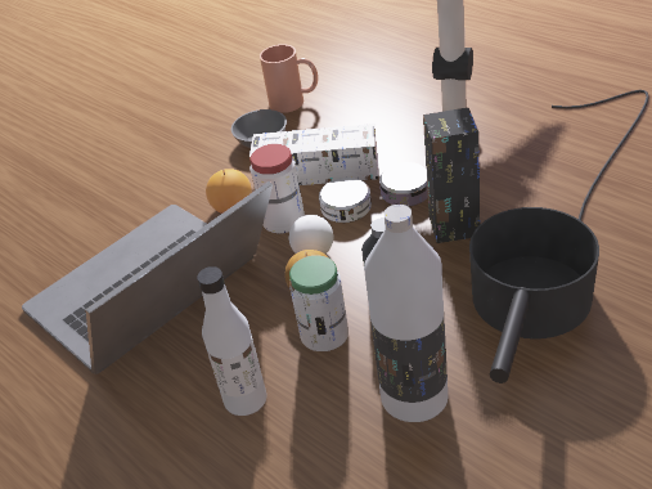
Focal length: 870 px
What's the camera depth reading for the can @ (404, 184)? I need it in metres.
Answer:
Approx. 1.43 m.
distance the can @ (404, 184) and the ball @ (311, 234)
I need it in metres.
Answer:
Approx. 0.20 m.
What's the z-distance of the mug @ (284, 77) from the camera? I need it in metres.
Answer:
Approx. 1.66 m.
Straight-line distance, the mug @ (284, 77) to the surface at (79, 239)? I need it in metres.
Answer:
Approx. 0.50 m.
whats closer to the camera the surface at (481, 312) or the surface at (79, 239)
Answer:
The surface at (481, 312).
Between the surface at (481, 312) and the surface at (244, 382), what's the distance? I need it in metres.
Answer:
Approx. 0.35 m.
Ranking the surface at (244, 382) and the surface at (421, 5) by distance from the camera, which comes out farther?
Answer:
The surface at (421, 5).
